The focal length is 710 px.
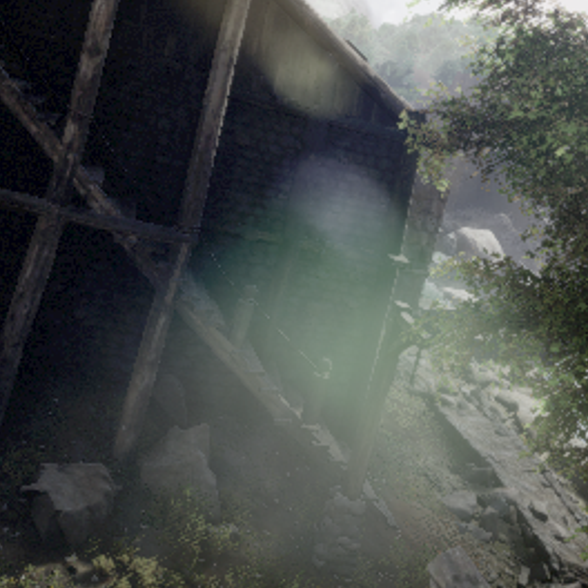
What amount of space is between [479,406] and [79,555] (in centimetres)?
1429

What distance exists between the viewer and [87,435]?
47.2 ft

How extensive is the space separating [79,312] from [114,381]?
68.0 inches

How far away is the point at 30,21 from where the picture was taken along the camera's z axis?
1347 cm

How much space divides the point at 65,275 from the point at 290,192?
4995 millimetres

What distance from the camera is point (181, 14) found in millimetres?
14103

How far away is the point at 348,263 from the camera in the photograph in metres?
16.6

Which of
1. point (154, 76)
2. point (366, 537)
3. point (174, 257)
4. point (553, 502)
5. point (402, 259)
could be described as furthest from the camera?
point (553, 502)

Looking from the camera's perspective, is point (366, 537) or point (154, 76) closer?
point (154, 76)

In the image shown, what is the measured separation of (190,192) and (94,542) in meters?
5.78

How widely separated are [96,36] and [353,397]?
1010 centimetres

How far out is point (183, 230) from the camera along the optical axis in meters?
13.2

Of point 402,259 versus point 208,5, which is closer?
point 208,5

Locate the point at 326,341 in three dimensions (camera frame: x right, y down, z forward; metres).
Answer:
(0.77, 0.95, 17.13)

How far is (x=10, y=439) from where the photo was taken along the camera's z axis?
13537 millimetres

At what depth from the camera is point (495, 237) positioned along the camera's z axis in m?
66.1

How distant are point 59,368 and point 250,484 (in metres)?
4.57

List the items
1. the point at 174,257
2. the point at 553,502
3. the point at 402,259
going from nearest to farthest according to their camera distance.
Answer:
the point at 174,257 < the point at 402,259 < the point at 553,502

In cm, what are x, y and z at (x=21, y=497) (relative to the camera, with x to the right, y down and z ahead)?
(-439, 310, 1278)

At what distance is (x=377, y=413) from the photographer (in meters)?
13.5

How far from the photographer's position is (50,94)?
13911mm

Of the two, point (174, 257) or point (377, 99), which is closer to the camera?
point (174, 257)

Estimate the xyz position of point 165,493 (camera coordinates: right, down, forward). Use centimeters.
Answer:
(-224, 333, 1384)
